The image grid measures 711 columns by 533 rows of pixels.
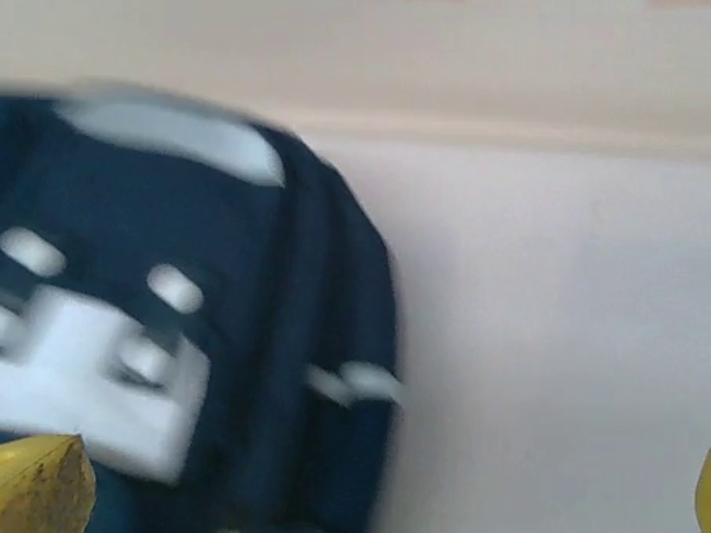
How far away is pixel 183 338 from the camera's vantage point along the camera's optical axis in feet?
0.832

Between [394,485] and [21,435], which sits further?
[394,485]

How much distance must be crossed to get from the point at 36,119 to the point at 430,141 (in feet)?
0.957

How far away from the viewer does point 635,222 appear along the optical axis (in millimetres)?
424

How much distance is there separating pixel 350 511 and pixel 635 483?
5.82 inches

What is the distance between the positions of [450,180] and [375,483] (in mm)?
276

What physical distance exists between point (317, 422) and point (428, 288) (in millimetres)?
152

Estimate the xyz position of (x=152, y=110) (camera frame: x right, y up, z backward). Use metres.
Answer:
(-0.110, 0.085, -0.337)

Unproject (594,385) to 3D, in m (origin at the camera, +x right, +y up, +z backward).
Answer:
(0.132, -0.065, -0.334)

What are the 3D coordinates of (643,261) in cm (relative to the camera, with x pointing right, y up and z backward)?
(19.0, 0.3, -39.6)

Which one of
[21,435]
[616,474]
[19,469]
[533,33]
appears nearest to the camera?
[19,469]

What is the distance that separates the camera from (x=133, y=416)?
230 mm

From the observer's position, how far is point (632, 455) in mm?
303

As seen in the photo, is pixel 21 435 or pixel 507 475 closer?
pixel 21 435

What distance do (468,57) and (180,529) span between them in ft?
1.340

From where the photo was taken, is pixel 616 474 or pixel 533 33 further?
pixel 533 33

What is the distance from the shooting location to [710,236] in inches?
16.09

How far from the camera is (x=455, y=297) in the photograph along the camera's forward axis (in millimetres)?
385

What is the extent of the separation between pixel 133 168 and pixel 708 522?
29.2 centimetres

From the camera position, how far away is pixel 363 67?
0.515 m

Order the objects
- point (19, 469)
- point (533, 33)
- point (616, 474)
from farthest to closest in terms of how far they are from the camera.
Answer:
point (533, 33) → point (616, 474) → point (19, 469)

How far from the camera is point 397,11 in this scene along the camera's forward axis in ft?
1.561

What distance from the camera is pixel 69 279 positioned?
265 mm
